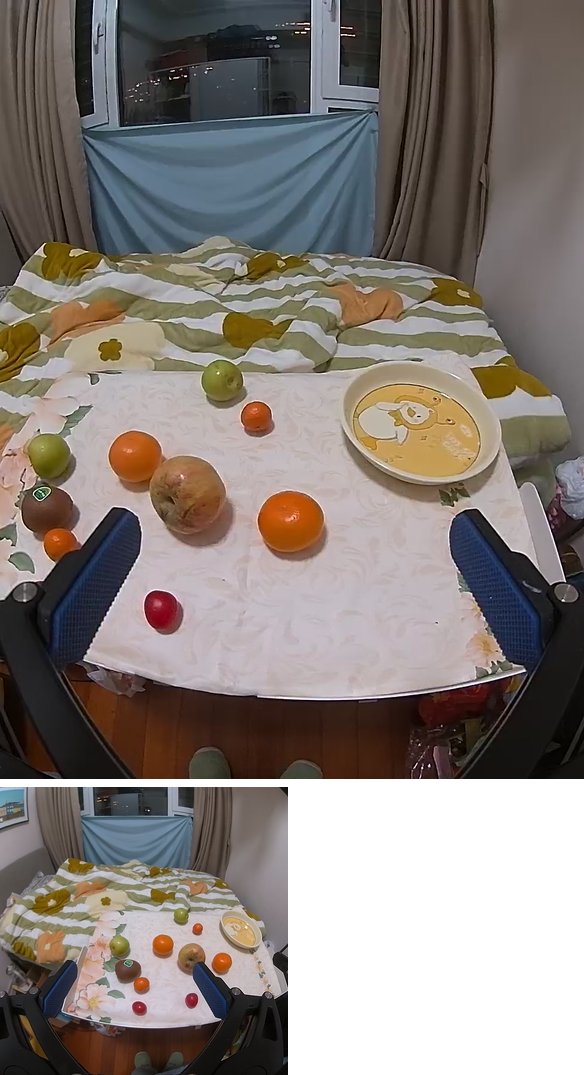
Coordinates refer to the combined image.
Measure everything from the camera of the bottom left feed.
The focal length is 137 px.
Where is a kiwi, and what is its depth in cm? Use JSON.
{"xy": [128, 970], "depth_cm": 30.4}
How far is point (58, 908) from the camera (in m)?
0.875
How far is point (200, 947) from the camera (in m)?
0.311
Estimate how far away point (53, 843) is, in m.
1.197
